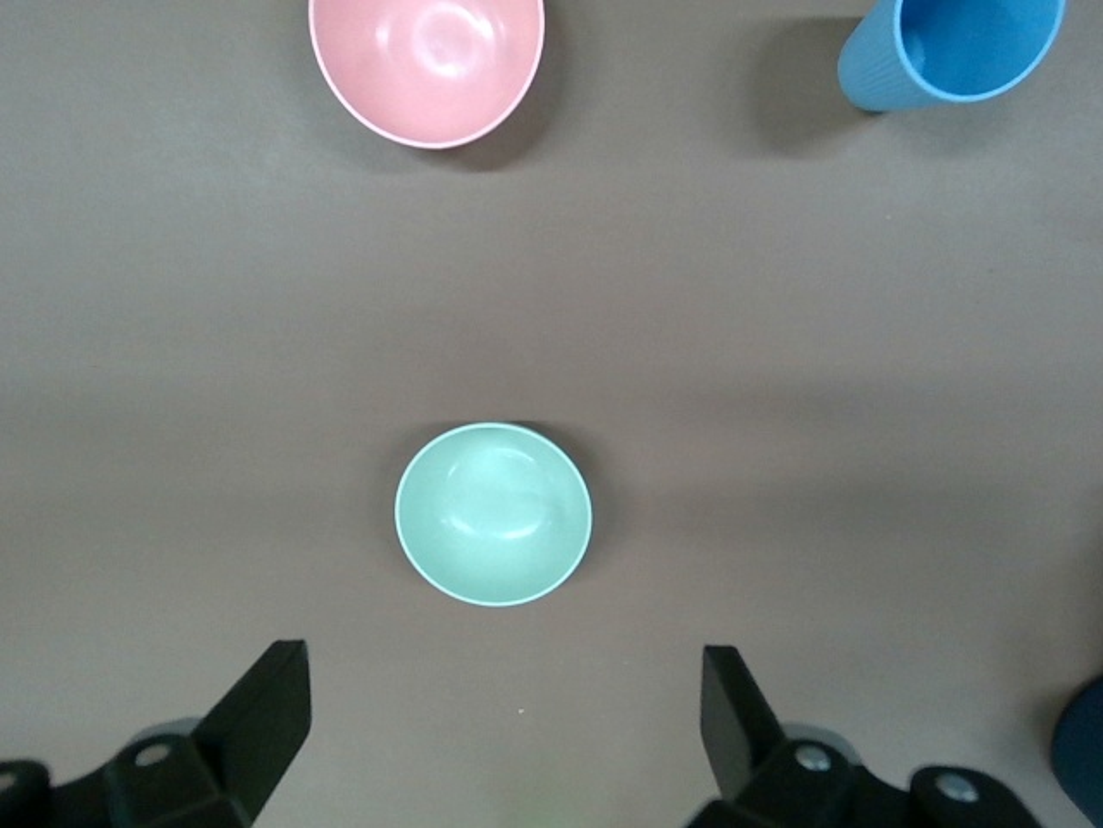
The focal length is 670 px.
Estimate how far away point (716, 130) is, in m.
0.439
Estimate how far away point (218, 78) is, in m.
0.435
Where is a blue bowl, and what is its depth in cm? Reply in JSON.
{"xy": [492, 504], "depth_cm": 50.5}
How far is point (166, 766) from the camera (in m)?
0.102
